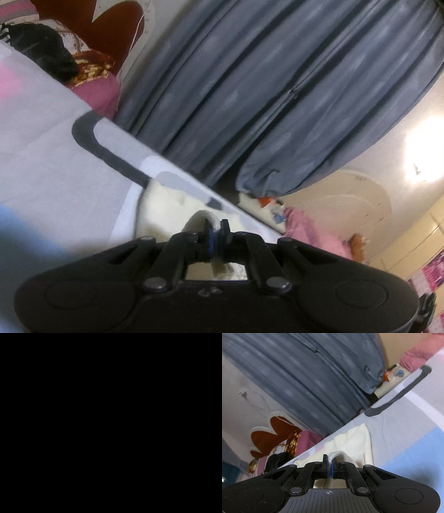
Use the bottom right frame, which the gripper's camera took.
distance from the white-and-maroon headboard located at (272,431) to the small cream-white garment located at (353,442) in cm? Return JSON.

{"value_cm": 148.9}

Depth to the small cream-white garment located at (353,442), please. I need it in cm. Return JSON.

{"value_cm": 27.6}

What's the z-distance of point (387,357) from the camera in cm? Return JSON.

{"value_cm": 86.3}

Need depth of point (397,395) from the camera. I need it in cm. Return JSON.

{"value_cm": 26.4}

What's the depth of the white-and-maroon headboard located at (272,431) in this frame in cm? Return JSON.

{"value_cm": 144.2}

